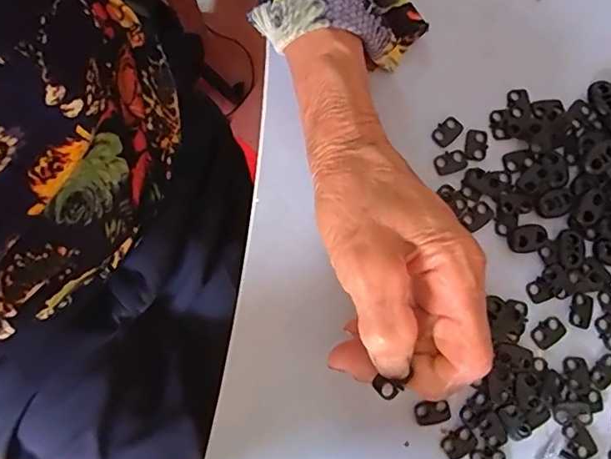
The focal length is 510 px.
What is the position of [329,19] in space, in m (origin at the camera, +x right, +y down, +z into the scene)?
(0.012, -0.102, 0.241)

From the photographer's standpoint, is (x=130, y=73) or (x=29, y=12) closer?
(x=29, y=12)

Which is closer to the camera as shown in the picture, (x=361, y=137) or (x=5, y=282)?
(x=361, y=137)

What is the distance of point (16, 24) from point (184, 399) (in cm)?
28.6

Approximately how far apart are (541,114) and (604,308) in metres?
0.113

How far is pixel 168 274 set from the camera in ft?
1.324

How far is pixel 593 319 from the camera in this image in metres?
0.275

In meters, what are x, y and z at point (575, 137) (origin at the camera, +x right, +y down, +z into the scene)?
(0.154, -0.053, 0.287)

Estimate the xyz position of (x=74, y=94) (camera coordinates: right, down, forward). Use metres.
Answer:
(-0.126, -0.074, 0.273)

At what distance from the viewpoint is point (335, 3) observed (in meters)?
0.245

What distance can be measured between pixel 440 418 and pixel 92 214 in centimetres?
24.3

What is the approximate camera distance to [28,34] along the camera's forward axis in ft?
0.777

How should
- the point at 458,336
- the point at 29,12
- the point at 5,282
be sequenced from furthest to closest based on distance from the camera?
1. the point at 5,282
2. the point at 29,12
3. the point at 458,336

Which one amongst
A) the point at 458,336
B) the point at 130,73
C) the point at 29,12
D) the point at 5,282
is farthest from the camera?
the point at 130,73

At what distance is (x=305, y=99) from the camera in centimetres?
25.1

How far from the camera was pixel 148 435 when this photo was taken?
39.0cm

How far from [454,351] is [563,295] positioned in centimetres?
10.2

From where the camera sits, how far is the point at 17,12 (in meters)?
0.229

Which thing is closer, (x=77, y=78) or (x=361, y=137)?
(x=361, y=137)

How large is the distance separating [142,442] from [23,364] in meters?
0.105

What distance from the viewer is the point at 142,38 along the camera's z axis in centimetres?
37.7

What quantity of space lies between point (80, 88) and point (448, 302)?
0.734 ft

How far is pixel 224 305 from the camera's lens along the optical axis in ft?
1.441
